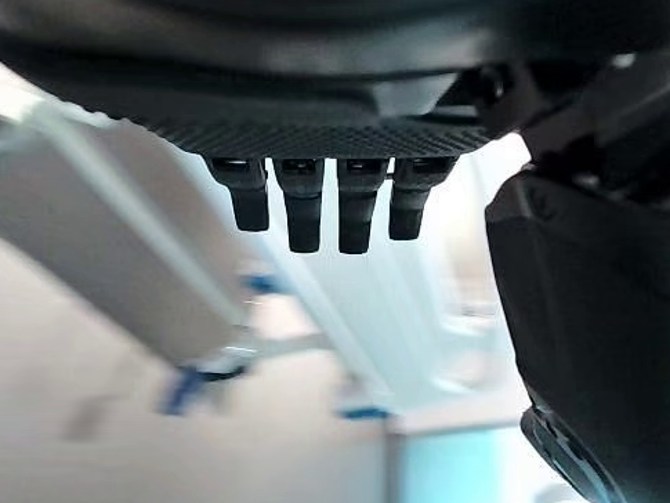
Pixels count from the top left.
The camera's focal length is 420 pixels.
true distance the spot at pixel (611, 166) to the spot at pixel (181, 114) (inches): 2.4
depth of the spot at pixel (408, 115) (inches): 2.6
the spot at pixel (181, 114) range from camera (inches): 2.4
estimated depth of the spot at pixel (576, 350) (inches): 2.9
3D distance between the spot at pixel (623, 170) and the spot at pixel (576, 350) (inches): 1.2
